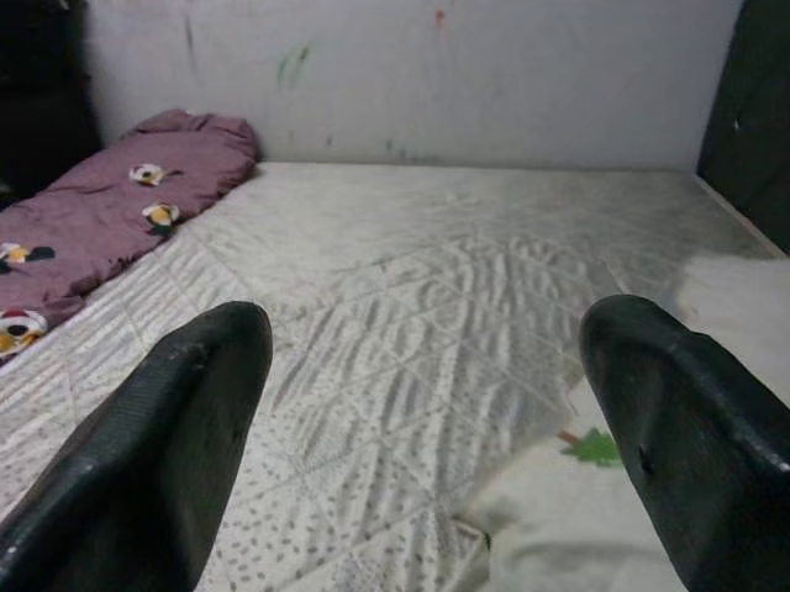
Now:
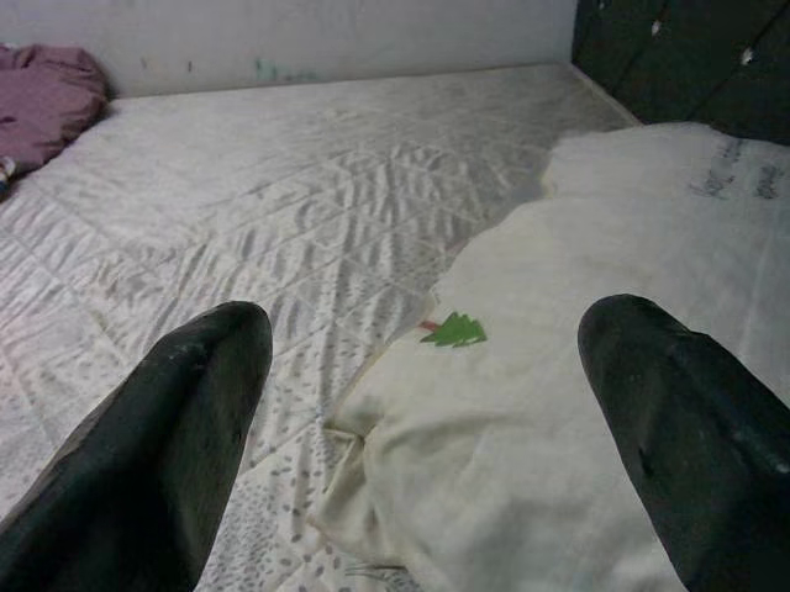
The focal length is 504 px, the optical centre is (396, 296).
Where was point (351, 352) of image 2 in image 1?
[466, 439]
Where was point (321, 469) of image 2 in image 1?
[433, 556]
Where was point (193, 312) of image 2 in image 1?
[319, 373]
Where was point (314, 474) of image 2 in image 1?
[427, 560]
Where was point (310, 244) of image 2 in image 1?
[430, 324]
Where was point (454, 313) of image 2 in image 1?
[595, 429]
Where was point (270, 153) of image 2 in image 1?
[395, 229]
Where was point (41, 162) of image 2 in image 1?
[197, 211]
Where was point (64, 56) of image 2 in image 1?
[230, 124]
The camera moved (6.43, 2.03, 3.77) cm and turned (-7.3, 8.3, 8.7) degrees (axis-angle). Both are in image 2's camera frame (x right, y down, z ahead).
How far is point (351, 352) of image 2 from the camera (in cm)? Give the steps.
Match in image 1: (466, 439)
Lens distortion: small
Without the rotation = (466, 439) rotated by (7.3, -8.3, -8.7) degrees = (407, 364)
Disparity in x = 407 - 351 = 56 px
Pixels from centre = 407 - 396 = 11 px
Depth = (focal length * move right - pixels from centre * move ahead) / disparity = (504 * 6.43 - 11 * 3.77) / 56 = (3240.72 - 41.47) / 56 = 3199.25 / 56 = 57.1 cm
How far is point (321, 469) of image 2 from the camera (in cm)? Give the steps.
Match in image 1: (433, 556)
Lens distortion: small
Without the rotation = (433, 556) rotated by (7.3, -8.3, -8.7) degrees = (392, 476)
Disparity in x = 392 - 321 = 71 px
Pixels from centre = 392 - 396 = -4 px
Depth = (focal length * move right - pixels from centre * move ahead) / disparity = (504 * 6.43 - (-4) * 3.77) / 71 = (3240.72 - (-15.08)) / 71 = 3255.8 / 71 = 45.9 cm
